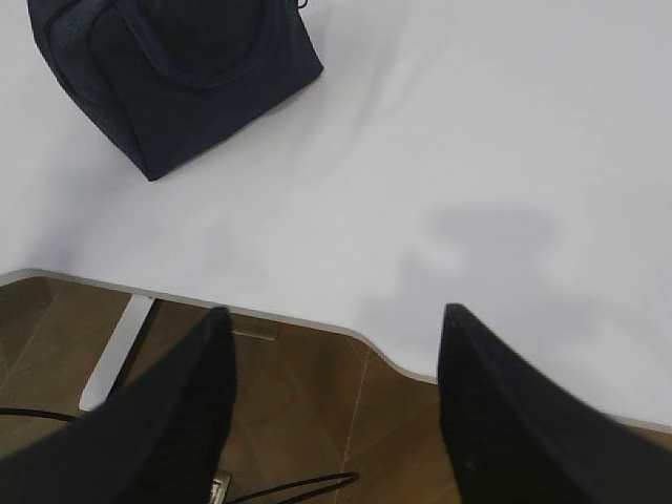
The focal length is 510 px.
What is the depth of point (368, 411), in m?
1.131
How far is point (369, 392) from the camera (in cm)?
115.3
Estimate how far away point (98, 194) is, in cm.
54.0
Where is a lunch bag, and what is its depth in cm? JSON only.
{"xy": [173, 75], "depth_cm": 44.2}
